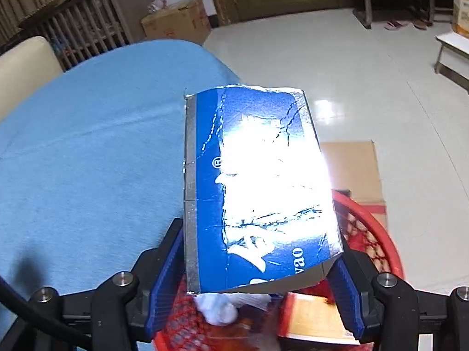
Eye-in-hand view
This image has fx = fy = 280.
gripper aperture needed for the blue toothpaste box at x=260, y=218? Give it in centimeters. 5.3 cm.
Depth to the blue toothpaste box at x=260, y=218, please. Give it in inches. 3.7 in.
